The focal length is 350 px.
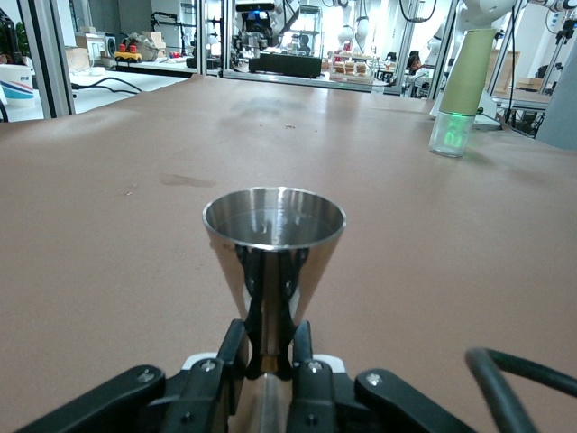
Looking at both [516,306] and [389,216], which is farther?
[389,216]

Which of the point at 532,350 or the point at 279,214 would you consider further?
the point at 532,350

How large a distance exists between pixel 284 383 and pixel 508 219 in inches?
15.29

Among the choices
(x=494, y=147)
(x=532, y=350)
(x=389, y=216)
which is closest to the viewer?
(x=532, y=350)

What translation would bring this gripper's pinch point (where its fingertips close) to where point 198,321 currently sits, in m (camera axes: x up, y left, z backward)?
(-0.006, 0.052, -0.070)

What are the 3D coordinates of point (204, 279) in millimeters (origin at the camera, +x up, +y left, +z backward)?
(-46, 69, -275)

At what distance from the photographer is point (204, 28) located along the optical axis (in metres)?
1.645

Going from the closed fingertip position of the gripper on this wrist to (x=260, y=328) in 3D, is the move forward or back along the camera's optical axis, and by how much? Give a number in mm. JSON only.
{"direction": "back", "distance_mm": 41}

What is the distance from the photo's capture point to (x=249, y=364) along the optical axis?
5.57 inches

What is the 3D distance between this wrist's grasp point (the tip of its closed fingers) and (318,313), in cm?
9.4

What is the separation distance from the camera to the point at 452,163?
0.672 m

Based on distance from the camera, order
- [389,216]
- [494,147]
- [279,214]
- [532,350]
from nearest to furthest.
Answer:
[279,214]
[532,350]
[389,216]
[494,147]

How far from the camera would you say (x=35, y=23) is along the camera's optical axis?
1.845ft

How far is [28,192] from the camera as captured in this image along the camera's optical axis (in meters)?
0.382

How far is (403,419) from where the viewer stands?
0.092 metres

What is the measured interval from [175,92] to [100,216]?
94.9 centimetres

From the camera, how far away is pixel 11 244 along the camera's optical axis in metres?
0.293

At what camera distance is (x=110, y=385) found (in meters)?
0.106

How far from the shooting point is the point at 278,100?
4.022 feet

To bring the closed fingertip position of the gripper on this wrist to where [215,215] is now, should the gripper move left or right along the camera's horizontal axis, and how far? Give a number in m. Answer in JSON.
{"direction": "left", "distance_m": 0.018}

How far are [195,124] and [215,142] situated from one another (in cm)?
16.1

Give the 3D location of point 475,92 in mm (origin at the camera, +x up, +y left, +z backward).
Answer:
(245, -354, -665)

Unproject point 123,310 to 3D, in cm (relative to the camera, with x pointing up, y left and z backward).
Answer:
(-6.1, 11.4, -23.6)

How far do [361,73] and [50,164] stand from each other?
2.444 metres

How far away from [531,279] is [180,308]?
310 millimetres

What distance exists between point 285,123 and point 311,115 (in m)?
0.161

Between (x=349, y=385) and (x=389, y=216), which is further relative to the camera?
(x=389, y=216)
